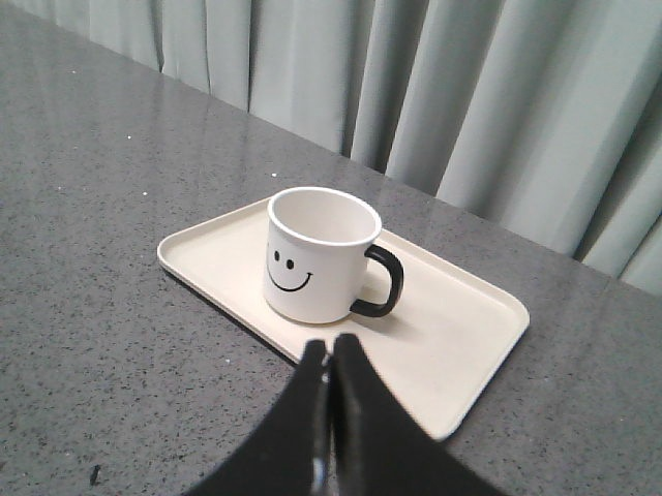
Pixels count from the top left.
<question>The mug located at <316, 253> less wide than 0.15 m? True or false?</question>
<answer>true</answer>
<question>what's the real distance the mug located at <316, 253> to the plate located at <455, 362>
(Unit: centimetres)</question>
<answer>about 15.2 cm</answer>
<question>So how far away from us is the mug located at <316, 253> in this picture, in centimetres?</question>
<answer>about 38.0 cm</answer>
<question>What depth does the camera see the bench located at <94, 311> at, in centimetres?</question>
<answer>about 40.2 cm</answer>
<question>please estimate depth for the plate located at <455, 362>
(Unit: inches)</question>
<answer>about 16.6 in</answer>
